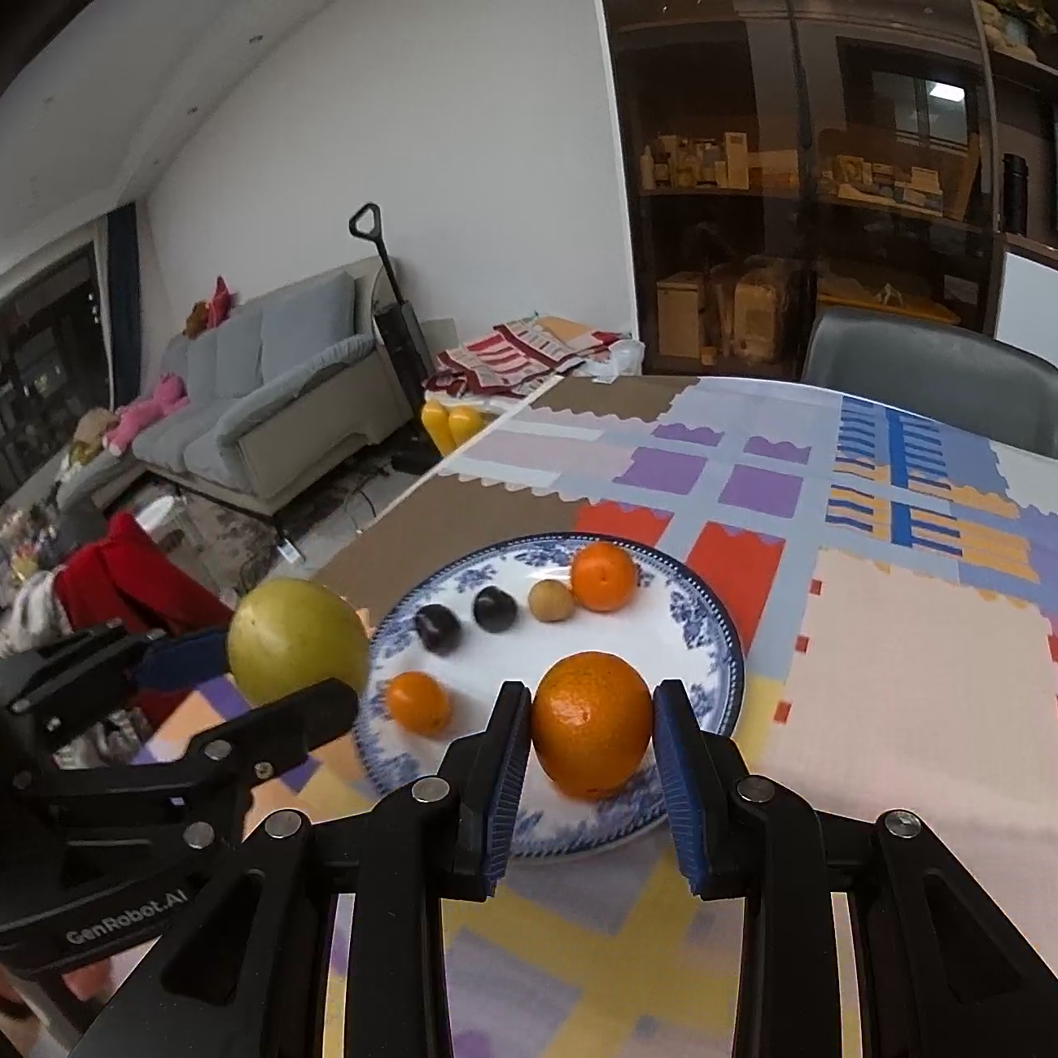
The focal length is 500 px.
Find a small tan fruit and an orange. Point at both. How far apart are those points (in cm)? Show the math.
Small tan fruit: pixel (549, 596), depth ≈ 29.2 cm
Orange: pixel (604, 574), depth ≈ 28.7 cm
Difference in the image plane ≈ 3.4 cm
Depth difference = 29.2 - 28.7 = 0.5 cm
Straight-line distance = √(difference in the image plane² + depth difference²) = √(3.4² + 0.5²) = 3.4 cm
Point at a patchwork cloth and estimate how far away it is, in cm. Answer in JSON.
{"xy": [960, 633], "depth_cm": 25.5}
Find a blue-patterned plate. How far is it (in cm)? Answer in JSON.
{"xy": [675, 633], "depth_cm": 28.0}
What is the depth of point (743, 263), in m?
1.035
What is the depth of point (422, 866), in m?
0.060
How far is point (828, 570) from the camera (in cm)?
31.3
